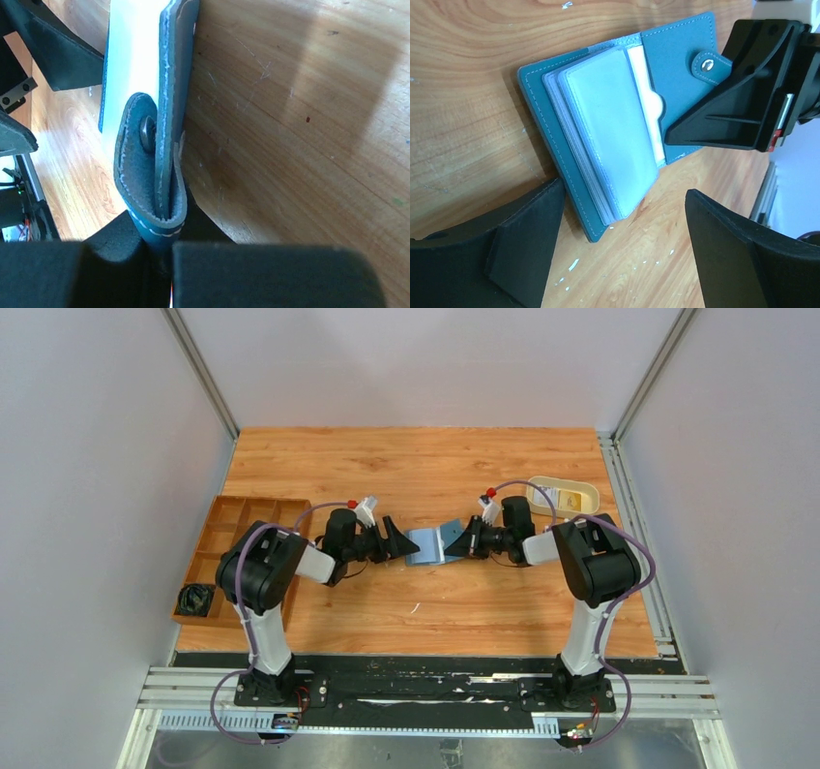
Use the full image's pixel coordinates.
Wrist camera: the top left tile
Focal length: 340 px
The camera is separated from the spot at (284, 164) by 118 mm.
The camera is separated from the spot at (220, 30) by 134 mm.
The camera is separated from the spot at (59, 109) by 342 mm.
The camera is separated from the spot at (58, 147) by 368 mm.
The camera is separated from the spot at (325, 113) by 103 mm.
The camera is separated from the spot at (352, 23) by 93 mm.
